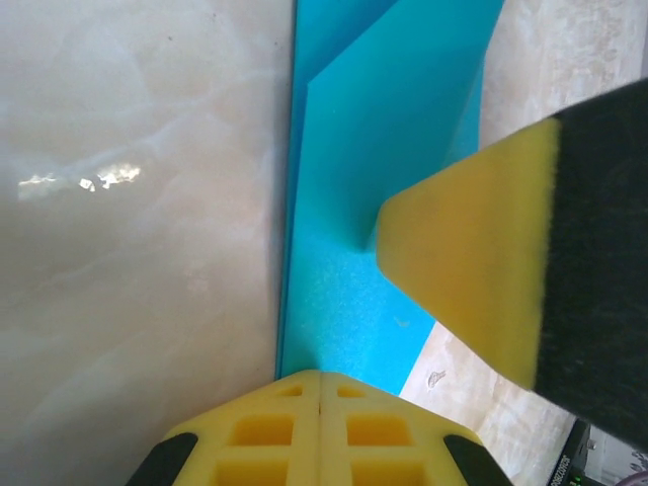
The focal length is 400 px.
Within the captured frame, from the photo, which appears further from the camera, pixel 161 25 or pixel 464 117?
pixel 464 117

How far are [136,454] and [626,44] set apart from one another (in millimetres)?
431

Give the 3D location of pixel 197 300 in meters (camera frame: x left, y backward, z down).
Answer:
(0.022, -0.072, 0.010)

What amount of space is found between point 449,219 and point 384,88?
5.0cm

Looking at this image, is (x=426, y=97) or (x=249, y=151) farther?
(x=426, y=97)

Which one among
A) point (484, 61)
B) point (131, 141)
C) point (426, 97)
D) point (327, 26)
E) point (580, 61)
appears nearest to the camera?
point (131, 141)

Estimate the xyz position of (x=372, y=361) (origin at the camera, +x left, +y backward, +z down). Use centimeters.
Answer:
(-1.5, -11.2, 3.2)

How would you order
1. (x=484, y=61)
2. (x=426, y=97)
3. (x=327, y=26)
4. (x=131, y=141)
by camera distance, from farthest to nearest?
(x=484, y=61) → (x=426, y=97) → (x=327, y=26) → (x=131, y=141)

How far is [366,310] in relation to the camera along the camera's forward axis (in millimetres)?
107

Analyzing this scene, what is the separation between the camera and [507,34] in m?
0.152

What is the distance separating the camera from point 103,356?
0.062 metres

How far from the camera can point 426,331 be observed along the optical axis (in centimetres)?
13.0

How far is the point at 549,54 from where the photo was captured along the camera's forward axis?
19.0 centimetres

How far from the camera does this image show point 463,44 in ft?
0.406

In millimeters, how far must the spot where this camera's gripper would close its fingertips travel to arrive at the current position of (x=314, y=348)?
10

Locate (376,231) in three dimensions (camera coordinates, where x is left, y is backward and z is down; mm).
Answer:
(-15, -103, -4)

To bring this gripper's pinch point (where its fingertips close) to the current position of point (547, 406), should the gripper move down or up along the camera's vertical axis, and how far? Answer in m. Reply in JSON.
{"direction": "down", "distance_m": 0.085}

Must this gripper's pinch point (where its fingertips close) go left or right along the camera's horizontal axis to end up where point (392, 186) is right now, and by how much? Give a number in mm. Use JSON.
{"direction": "right", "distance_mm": 19}

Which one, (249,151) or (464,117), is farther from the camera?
(464,117)

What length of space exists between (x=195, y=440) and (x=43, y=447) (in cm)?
2.1

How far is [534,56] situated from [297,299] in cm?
16.5

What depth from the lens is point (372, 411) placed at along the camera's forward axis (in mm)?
71

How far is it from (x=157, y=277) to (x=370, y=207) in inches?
2.20

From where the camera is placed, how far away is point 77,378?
59 mm

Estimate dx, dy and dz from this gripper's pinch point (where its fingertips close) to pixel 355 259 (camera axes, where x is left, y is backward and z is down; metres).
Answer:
(-0.009, -0.007, -0.031)

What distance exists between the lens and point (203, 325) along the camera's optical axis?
2.89 inches
